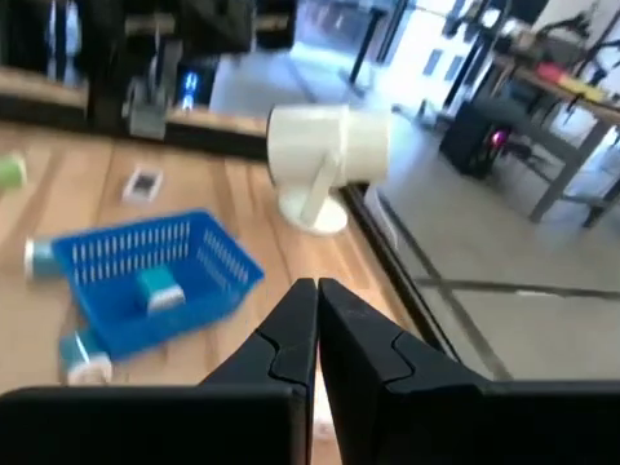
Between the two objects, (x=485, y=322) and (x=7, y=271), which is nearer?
(x=7, y=271)

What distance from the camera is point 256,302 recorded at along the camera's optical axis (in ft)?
1.42

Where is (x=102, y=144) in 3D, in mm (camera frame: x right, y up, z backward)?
(-297, 127, -579)

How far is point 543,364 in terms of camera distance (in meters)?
1.80

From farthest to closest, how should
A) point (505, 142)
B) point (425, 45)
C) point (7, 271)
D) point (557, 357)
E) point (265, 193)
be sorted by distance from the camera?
point (425, 45)
point (505, 142)
point (557, 357)
point (265, 193)
point (7, 271)

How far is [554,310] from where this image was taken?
7.103 ft

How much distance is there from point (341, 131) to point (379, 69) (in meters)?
4.29

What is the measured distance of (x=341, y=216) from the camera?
61.0 centimetres

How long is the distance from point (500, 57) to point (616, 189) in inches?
51.32

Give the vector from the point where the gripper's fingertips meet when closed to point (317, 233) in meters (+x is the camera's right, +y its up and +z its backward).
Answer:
(0.005, 0.017, -0.457)

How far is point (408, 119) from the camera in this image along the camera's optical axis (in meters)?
3.96

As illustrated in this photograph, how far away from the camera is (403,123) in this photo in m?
3.87

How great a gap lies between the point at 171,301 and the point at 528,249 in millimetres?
2678

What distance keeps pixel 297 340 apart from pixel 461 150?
346.0 cm

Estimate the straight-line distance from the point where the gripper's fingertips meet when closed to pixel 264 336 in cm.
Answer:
3.9

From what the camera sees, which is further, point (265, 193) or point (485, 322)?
point (485, 322)

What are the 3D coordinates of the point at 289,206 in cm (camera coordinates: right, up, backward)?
(-2.9, 3.7, -58.5)

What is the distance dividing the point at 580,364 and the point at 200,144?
195.8cm

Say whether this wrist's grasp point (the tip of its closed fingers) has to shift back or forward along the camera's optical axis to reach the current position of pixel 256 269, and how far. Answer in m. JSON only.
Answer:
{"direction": "forward", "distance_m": 0.275}

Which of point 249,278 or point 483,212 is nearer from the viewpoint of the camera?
point 249,278

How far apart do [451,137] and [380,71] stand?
1.46 metres

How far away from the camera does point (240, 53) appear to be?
14.89 inches

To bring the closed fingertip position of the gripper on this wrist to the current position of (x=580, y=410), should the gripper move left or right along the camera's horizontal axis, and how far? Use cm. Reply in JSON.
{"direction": "right", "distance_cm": 1.9}

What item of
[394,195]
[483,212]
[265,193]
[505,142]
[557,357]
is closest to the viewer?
[265,193]

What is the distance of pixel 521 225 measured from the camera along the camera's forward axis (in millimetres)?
2866

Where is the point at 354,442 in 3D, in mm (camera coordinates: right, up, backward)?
(8, -37, -75)

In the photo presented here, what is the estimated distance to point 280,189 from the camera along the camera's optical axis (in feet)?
2.01
